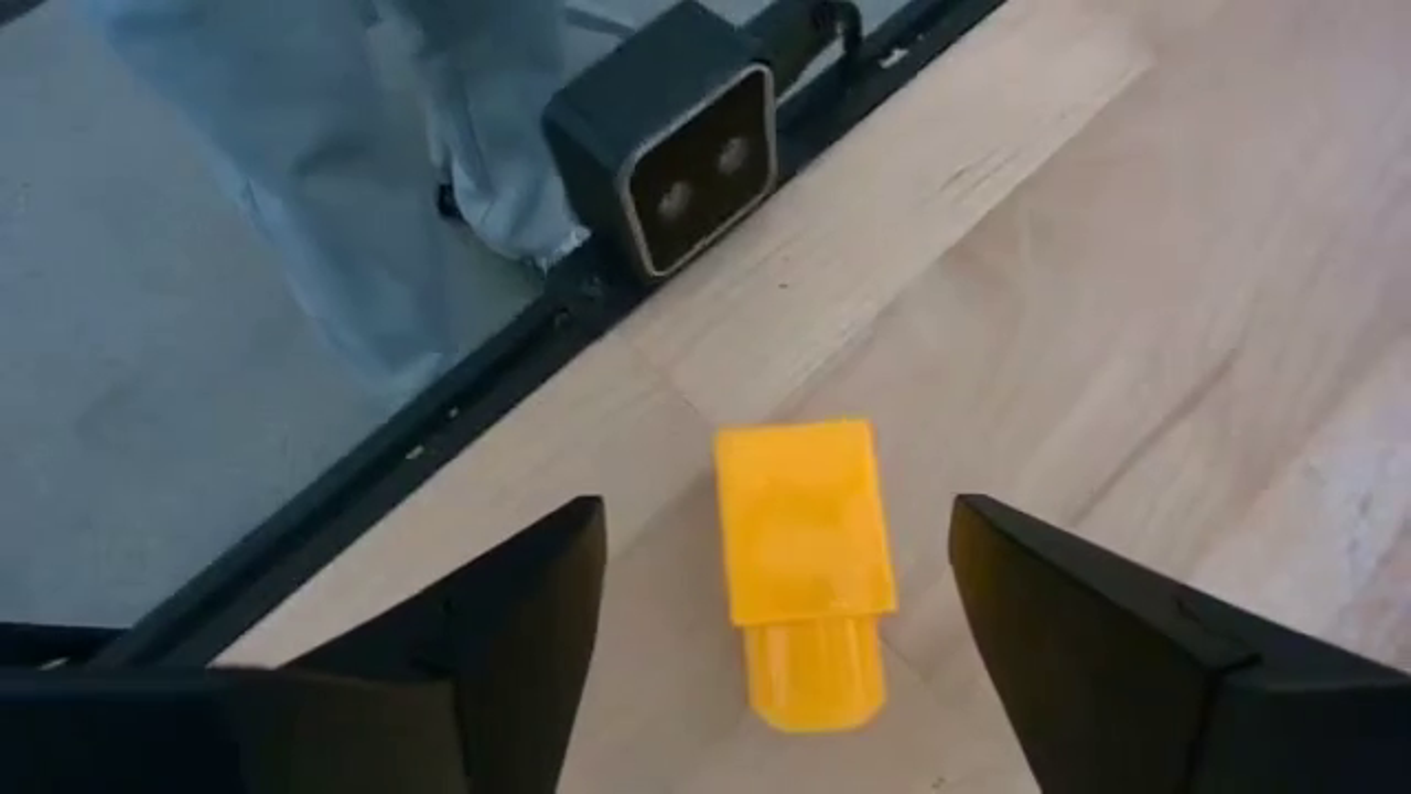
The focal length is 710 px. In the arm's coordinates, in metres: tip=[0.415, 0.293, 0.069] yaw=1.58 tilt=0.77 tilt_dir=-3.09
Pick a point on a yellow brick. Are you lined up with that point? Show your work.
Yellow brick: at (803, 561)
Spot straight below the gripper: (772, 558)
Offset right in the picture: about 0.006 m
Offset up in the picture: about -0.001 m
Picture right, in the arm's axes = (cos(yaw), sin(yaw)) = (cos(1.58), sin(1.58)) = (-0.009, 1.000)
Picture up, in the arm's axes = (-sin(yaw), cos(yaw)) = (-1.000, -0.009)
Move = offset right * picture right + offset up * picture up = 0.006 * (-0.009, 1.000) + (-0.001) * (-1.000, -0.009) = (0.001, 0.006) m
Goal = tip + move = (0.415, 0.293) + (0.001, 0.006) = (0.416, 0.299) m
Distance to move = sqrt(0.001^2 + 0.006^2) = 0.006 m
Lined up (within 0.02 m)? 0.006 < 0.02, so yes
